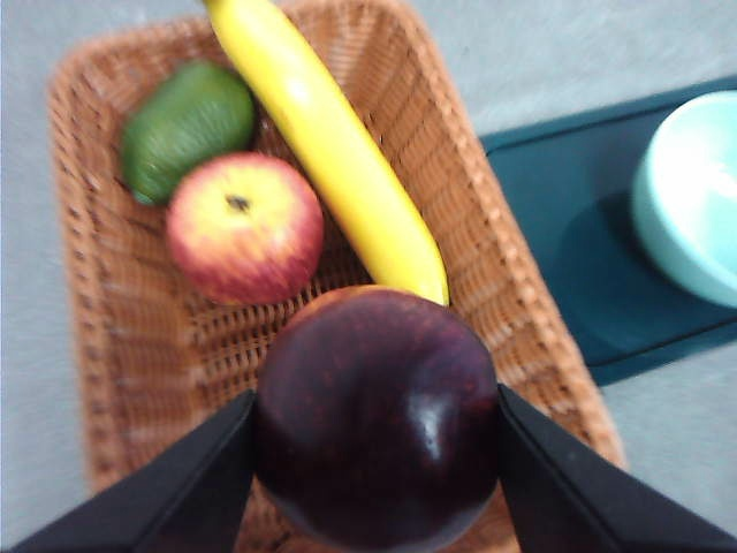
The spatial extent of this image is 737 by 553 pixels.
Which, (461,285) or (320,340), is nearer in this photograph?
(320,340)

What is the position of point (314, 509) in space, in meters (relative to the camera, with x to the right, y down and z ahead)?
(-0.012, 0.045, 0.102)

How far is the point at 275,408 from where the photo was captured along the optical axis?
0.107 meters

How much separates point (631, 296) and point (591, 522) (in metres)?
0.254

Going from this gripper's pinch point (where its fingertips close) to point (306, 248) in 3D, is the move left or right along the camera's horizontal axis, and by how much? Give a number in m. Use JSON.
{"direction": "left", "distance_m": 0.033}

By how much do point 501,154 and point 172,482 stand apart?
11.47 inches

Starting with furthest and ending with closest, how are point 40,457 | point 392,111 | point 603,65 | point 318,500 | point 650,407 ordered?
1. point 603,65
2. point 392,111
3. point 650,407
4. point 40,457
5. point 318,500

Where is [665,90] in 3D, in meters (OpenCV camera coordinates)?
(0.197, -0.128, 0.360)

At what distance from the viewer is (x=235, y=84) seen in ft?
0.878

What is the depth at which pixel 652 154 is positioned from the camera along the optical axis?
273 mm

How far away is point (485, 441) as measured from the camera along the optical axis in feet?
0.353

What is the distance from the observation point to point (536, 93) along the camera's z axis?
0.352 metres

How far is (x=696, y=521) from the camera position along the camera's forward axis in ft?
0.232

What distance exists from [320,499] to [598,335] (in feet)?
0.757

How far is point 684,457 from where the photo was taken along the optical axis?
0.268 m

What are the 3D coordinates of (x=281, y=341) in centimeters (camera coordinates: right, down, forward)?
(-2.1, 1.4, 11.7)

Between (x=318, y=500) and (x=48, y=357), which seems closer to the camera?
(x=318, y=500)

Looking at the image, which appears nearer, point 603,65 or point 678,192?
point 678,192

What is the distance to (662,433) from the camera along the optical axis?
273 millimetres

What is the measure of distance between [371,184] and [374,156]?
0.78 inches

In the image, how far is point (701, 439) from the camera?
27.3 centimetres

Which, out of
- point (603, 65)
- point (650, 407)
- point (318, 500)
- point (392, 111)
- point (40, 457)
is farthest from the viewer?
point (603, 65)

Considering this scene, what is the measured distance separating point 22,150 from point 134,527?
32.2cm

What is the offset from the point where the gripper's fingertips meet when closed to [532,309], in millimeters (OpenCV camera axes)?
(67, -16, 105)

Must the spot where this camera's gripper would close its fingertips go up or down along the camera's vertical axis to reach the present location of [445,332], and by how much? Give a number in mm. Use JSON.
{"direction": "up", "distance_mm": 18}

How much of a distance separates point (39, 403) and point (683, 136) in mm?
375

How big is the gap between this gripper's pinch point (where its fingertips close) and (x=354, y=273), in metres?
0.167
